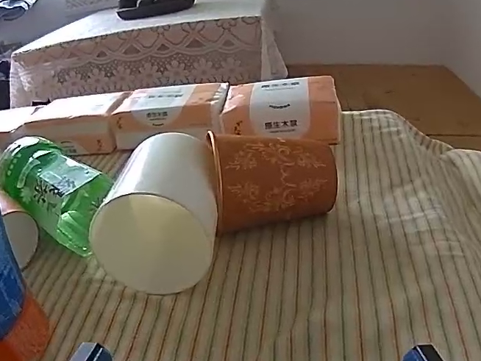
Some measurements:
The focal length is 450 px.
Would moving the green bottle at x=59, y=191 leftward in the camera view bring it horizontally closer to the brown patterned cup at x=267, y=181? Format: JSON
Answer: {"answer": "no"}
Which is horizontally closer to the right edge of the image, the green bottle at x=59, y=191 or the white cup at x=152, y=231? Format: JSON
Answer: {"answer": "the white cup"}
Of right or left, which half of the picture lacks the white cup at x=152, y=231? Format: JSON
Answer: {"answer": "right"}
